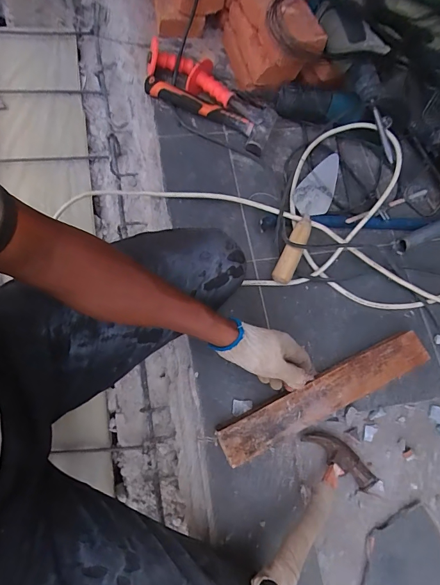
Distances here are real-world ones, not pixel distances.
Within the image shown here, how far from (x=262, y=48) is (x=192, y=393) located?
0.644 m

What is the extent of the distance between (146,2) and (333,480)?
0.978 m

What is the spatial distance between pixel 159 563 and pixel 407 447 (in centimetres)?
44.2

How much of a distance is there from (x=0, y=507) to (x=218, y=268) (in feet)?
1.244

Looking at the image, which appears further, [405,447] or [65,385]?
[405,447]

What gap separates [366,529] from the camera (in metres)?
0.594

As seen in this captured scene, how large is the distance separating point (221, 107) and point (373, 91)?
28.5cm

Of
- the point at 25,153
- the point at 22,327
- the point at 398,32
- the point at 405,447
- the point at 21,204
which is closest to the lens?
the point at 21,204

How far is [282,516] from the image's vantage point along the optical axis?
57.9 cm

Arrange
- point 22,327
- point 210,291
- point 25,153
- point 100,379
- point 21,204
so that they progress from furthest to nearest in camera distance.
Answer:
point 25,153 → point 210,291 → point 100,379 → point 22,327 → point 21,204

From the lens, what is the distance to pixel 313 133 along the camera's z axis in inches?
31.45

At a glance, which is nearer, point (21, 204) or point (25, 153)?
point (21, 204)

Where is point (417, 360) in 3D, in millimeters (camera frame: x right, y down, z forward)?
(335, 116, 650)

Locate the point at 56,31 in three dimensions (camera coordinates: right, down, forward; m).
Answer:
(-0.406, -0.647, 0.906)

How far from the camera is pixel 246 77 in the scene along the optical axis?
0.755m

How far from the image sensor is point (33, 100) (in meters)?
0.848

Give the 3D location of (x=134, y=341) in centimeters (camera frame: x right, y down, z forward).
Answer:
(-11.6, 6.7, 50.3)

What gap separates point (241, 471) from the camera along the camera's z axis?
59.7 cm

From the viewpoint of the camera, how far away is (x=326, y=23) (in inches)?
26.44

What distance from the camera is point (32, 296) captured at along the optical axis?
457 mm

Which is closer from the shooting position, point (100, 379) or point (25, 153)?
point (100, 379)

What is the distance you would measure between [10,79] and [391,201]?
2.909ft

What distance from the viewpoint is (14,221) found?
35.4cm
